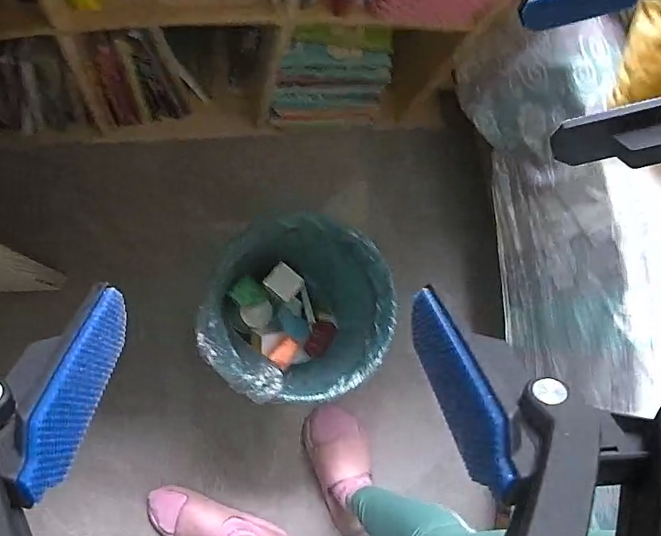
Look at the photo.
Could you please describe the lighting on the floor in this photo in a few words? Dim and uneven
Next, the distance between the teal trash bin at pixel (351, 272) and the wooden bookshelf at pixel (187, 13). about 0.409 m
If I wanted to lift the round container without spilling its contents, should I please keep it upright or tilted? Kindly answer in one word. Upright
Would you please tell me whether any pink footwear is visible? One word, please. Yes
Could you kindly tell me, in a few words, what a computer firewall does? Filters network traffic
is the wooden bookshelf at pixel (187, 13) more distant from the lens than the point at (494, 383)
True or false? true
